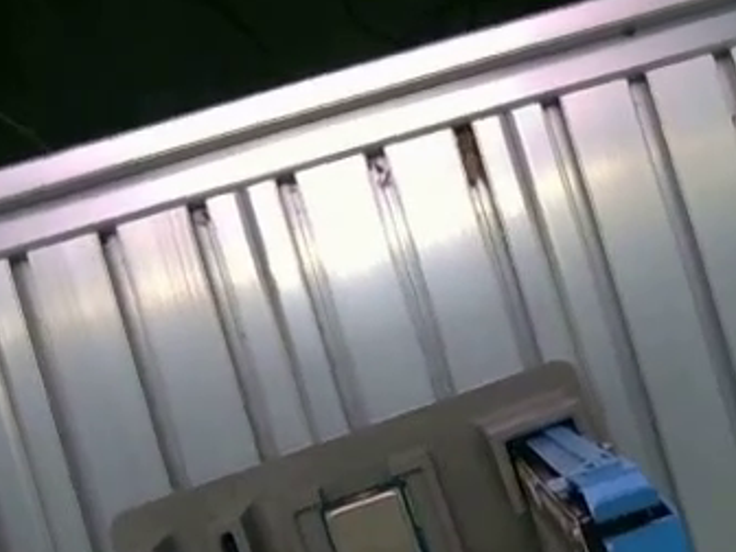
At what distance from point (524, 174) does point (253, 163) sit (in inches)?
4.66

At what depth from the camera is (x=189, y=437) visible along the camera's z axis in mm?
377

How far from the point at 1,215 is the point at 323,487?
185 mm

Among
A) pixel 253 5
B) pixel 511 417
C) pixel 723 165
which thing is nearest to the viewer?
pixel 511 417

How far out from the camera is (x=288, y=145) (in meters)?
0.383

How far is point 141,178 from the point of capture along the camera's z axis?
0.392m

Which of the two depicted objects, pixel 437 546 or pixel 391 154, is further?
pixel 391 154

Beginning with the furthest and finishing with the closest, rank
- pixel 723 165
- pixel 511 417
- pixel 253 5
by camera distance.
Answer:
1. pixel 253 5
2. pixel 723 165
3. pixel 511 417

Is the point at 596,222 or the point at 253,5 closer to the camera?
the point at 596,222

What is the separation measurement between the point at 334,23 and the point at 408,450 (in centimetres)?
98.1

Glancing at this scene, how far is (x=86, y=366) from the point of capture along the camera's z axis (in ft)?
1.251

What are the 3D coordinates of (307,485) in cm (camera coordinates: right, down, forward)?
(-2.5, 8.7, 36.2)

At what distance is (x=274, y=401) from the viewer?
377 mm

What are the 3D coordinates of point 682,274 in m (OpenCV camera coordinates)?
(0.138, 0.000, 0.373)

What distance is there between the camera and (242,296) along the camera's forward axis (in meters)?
0.381

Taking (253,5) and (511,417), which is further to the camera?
(253,5)

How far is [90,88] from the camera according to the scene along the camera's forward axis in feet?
4.099

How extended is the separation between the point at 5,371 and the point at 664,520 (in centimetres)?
28.8

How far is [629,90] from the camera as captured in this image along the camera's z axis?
0.380 meters

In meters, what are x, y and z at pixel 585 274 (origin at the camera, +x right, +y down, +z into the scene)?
(0.095, 0.000, 0.375)

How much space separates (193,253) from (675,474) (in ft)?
0.755

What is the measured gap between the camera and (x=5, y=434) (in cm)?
38.0

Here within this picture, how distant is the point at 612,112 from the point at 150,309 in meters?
0.219
